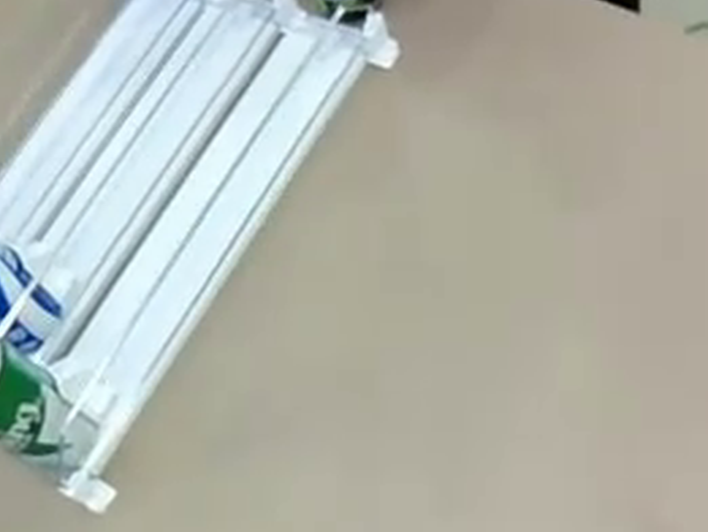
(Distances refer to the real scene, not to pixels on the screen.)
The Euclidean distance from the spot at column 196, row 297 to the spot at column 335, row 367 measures 10.3 cm.
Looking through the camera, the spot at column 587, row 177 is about 62.8 cm away.
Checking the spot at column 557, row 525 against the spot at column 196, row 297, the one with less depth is the spot at column 557, row 525.
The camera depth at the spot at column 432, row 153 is 65.6 cm.
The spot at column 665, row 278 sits 59.1 cm from the camera.
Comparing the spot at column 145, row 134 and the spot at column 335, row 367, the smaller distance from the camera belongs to the spot at column 335, row 367.
